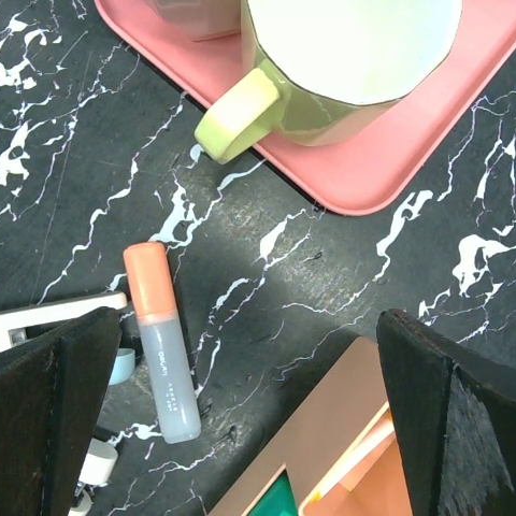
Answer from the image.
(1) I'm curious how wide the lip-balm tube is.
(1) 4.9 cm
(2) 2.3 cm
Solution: 2
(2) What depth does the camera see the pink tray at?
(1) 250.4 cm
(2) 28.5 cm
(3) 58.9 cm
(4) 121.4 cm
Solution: 2
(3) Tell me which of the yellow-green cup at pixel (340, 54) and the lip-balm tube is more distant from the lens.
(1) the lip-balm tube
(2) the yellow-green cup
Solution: 1
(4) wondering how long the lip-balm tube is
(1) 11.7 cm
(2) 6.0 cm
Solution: 1
